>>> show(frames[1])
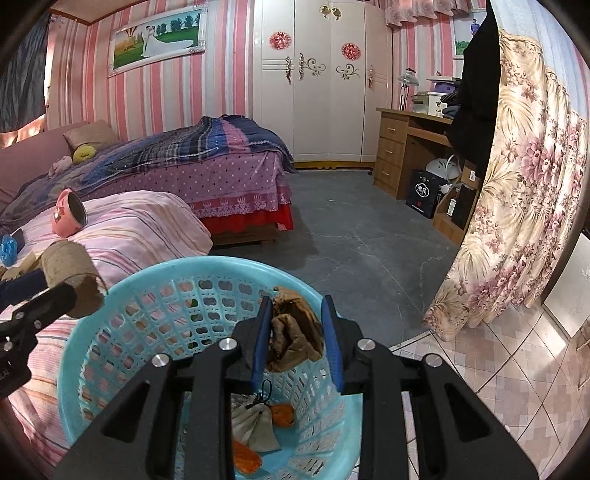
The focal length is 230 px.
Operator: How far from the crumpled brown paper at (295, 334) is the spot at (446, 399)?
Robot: around 78mm
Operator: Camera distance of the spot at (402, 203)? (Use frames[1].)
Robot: around 1663mm
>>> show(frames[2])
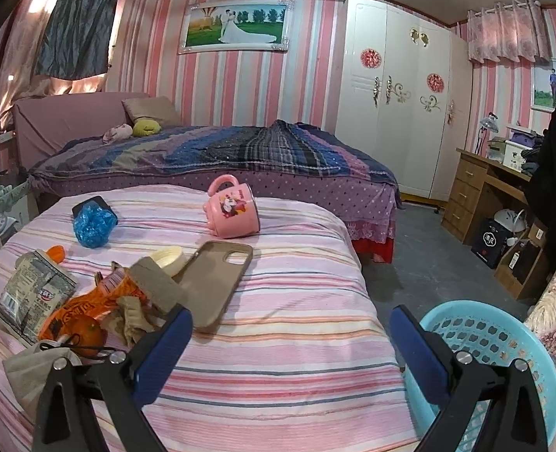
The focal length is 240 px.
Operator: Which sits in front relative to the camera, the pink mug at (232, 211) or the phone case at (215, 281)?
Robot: the phone case
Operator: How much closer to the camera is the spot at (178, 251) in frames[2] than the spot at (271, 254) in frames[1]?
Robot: 802mm
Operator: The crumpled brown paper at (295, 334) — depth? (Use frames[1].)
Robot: around 108mm
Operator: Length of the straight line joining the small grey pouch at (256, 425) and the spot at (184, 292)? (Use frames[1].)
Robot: around 205mm
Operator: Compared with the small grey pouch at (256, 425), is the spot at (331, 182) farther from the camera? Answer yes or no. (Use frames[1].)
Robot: yes
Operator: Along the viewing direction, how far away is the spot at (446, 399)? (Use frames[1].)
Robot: around 44mm
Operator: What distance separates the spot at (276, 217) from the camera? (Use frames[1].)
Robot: around 977mm
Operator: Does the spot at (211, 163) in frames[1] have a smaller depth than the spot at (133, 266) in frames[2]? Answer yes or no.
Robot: no
